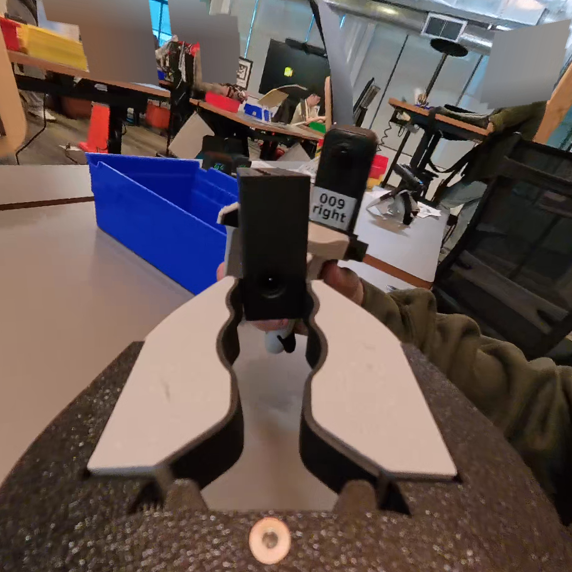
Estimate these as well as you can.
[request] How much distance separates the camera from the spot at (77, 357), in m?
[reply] approximately 0.284 m
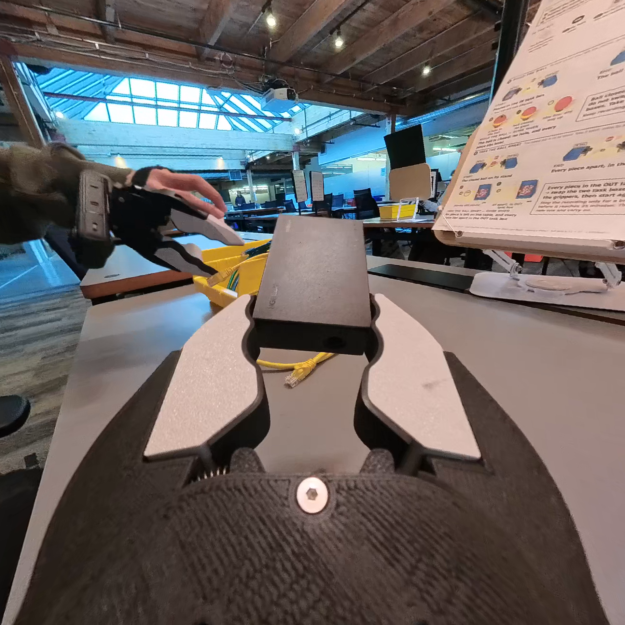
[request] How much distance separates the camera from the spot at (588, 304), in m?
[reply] approximately 0.386 m
